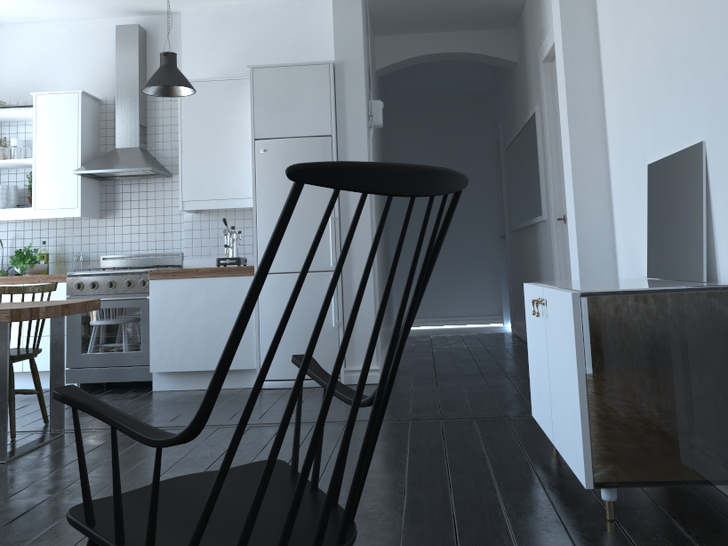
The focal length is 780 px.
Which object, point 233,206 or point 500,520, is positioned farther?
point 233,206

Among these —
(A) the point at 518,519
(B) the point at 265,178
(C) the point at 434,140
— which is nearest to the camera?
(A) the point at 518,519

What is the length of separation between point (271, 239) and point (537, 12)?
5.56 metres

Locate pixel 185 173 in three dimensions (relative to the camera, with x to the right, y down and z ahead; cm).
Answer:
(-140, -78, 612)

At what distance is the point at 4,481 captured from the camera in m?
3.51

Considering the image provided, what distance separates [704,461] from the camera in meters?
7.74

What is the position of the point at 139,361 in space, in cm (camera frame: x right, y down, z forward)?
(-168, 65, 603)

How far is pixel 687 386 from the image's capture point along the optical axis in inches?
300

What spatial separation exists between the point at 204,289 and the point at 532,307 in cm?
298

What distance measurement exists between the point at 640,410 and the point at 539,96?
9.73ft

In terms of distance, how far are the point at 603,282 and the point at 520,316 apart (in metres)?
6.43

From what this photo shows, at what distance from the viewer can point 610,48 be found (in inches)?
156

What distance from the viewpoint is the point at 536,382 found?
3.54 m

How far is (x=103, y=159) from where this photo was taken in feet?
20.7

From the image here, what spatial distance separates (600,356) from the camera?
7107 millimetres

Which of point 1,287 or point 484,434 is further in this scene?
point 1,287

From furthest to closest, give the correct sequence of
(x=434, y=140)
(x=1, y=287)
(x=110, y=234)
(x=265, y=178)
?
(x=434, y=140), (x=110, y=234), (x=265, y=178), (x=1, y=287)

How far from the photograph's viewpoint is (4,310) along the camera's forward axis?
3.68 metres

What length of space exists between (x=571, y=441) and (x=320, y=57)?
4.48m

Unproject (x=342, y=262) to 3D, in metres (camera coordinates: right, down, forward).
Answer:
(-0.03, -0.02, 1.22)

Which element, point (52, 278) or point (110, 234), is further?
point (110, 234)

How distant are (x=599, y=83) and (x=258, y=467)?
313cm
